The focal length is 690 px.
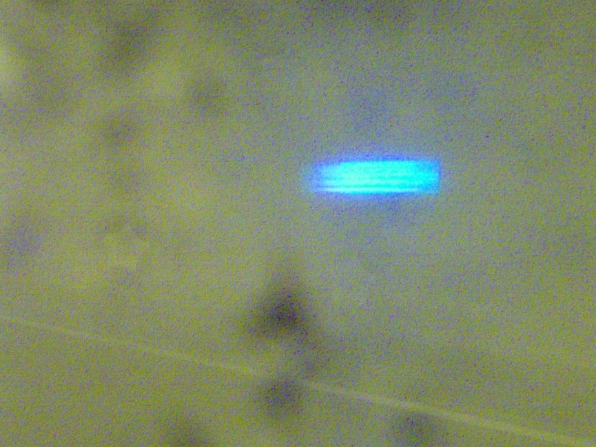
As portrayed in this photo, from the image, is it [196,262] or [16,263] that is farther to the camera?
[16,263]

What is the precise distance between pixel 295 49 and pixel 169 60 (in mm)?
1692

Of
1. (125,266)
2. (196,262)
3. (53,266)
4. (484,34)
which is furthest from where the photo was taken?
(53,266)

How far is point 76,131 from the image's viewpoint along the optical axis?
870cm

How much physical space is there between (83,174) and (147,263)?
62.5 inches

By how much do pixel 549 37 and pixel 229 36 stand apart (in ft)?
10.2

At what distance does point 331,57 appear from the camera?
21.8 ft

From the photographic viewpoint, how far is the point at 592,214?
5719 mm

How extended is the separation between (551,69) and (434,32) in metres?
0.99

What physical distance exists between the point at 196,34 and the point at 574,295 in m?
4.43

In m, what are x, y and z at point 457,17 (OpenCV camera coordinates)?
(1.34, -1.72, 6.11)

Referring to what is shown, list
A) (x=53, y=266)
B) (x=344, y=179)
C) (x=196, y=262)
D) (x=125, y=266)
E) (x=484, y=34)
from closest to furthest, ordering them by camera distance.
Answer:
(x=484, y=34)
(x=344, y=179)
(x=196, y=262)
(x=125, y=266)
(x=53, y=266)

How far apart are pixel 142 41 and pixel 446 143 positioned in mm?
3740

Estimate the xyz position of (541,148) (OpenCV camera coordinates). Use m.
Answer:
(1.89, -0.60, 5.91)

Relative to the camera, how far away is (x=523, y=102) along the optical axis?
5.93 m

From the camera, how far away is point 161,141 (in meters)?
7.97

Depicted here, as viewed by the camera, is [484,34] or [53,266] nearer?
[484,34]

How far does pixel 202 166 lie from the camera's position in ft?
25.1

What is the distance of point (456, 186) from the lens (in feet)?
20.5

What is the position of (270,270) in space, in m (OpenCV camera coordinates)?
(-0.30, 0.46, 7.04)

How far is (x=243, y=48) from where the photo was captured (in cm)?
722

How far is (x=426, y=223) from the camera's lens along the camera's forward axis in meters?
6.33

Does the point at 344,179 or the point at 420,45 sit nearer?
the point at 420,45
